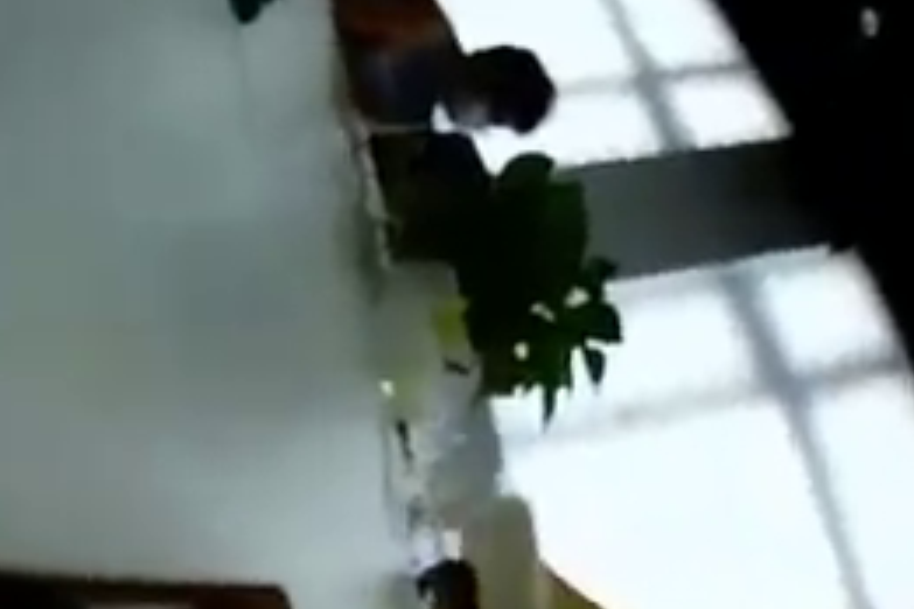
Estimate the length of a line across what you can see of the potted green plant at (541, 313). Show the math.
Physical span ~ 38.1 cm
Endpoints: (511, 161), (560, 405)
Span in pixels = sqrt((560 - 511)**2 + (405 - 161)**2) = 249 px
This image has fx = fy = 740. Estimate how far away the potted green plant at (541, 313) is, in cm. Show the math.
Distance from the camera = focal length * physical span / span in pixels = 740 * 38.1 / 249 = 113.2 cm
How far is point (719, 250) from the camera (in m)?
3.056
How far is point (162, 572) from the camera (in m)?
0.216
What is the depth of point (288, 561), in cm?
37.5
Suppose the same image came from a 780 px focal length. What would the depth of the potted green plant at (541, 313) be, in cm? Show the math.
Distance from the camera = focal length * physical span / span in pixels = 780 * 38.1 / 249 = 119.3 cm
